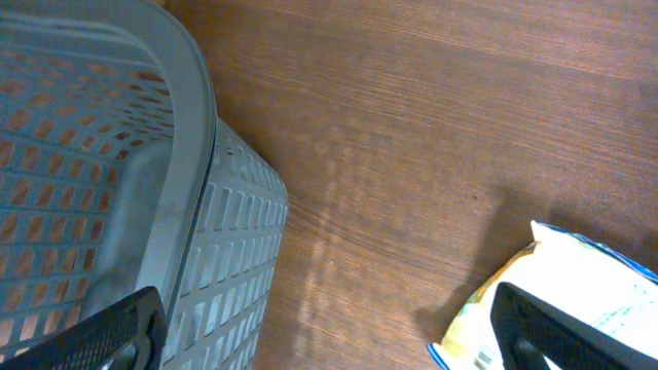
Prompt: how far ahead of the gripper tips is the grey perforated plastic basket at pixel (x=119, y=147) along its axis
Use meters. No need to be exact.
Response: 0.33 m.

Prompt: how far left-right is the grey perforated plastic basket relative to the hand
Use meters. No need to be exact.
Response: Left by 0.27 m.

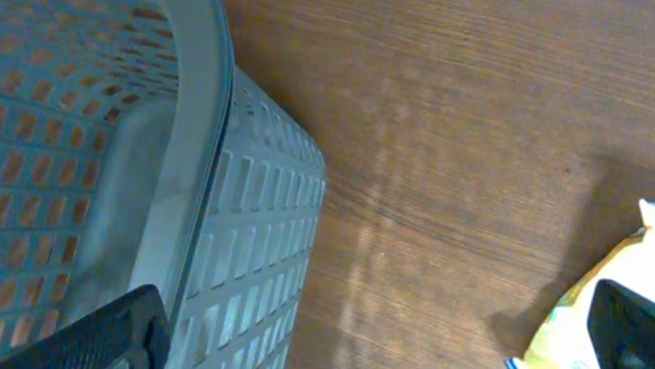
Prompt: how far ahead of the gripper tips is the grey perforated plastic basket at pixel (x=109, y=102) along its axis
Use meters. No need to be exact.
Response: 0.32 m.

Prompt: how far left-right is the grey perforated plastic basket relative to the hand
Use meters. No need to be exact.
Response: Left by 0.27 m.

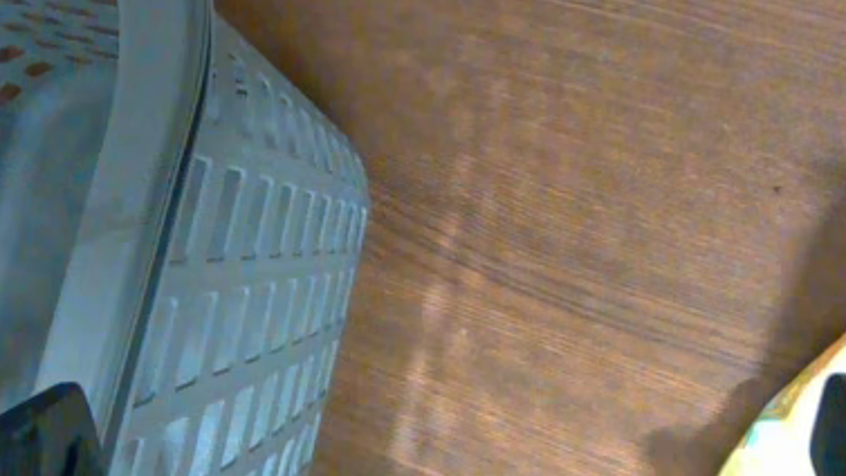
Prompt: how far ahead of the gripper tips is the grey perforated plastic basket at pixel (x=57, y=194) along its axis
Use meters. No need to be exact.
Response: 0.31 m.

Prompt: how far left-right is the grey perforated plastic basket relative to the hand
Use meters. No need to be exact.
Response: Left by 0.24 m.

